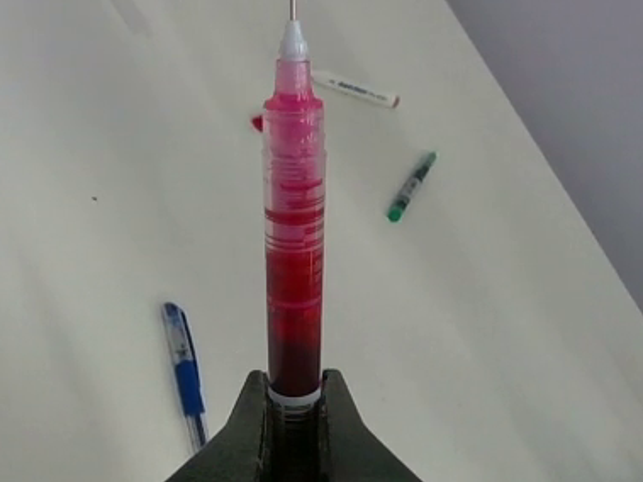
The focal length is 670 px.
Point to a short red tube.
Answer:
(257, 121)

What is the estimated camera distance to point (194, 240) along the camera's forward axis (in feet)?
1.363

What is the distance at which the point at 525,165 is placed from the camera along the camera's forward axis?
29.34 inches

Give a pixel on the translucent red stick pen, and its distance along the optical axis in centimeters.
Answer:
(296, 229), 10.8 centimeters

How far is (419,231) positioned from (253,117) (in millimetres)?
166

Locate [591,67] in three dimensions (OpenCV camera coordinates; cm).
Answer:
(31.5, -20.2, 80.5)

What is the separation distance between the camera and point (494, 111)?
77.0 centimetres

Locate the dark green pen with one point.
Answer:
[409,187]

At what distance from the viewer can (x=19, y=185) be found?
0.364m

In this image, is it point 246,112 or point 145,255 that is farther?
point 246,112

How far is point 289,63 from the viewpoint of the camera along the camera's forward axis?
0.101 m

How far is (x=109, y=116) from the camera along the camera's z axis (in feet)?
1.404

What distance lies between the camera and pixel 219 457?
0.303 ft

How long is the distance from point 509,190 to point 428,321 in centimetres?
24.4

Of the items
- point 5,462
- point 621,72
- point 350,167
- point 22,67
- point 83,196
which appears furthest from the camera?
point 621,72

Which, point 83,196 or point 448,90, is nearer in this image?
point 83,196

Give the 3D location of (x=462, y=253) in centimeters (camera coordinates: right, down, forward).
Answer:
(12.2, 1.2, 58.2)

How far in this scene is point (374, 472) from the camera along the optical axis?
87 millimetres

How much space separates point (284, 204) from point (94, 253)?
289 millimetres

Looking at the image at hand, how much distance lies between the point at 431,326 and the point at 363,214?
0.335ft
